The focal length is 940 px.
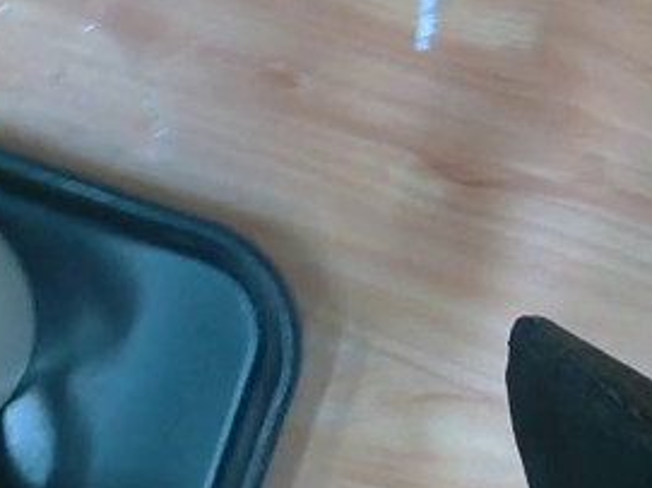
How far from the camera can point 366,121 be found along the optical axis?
284 millimetres

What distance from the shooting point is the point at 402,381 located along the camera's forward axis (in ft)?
0.953

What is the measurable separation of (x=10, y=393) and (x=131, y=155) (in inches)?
3.35

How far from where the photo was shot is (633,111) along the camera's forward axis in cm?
27.8

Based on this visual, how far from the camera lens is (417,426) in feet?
0.956

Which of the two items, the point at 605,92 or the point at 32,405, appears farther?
the point at 32,405

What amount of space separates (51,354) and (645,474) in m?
0.232

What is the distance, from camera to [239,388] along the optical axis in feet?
0.961

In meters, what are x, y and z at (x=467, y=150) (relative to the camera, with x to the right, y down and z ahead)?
(0.042, -0.028, 0.283)

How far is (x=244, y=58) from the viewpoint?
0.934 feet

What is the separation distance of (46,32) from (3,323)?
9.2cm

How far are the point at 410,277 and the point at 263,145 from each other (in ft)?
0.198

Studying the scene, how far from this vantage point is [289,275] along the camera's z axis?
290 mm

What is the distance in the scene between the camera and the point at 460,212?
285mm

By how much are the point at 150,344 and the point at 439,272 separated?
93mm

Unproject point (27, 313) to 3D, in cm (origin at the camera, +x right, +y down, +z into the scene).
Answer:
(-9.4, 2.2, 29.1)

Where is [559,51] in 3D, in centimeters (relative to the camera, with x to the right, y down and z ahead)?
(6.8, -5.7, 27.8)

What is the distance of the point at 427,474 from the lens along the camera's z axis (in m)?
0.293

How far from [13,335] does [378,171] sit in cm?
12.2
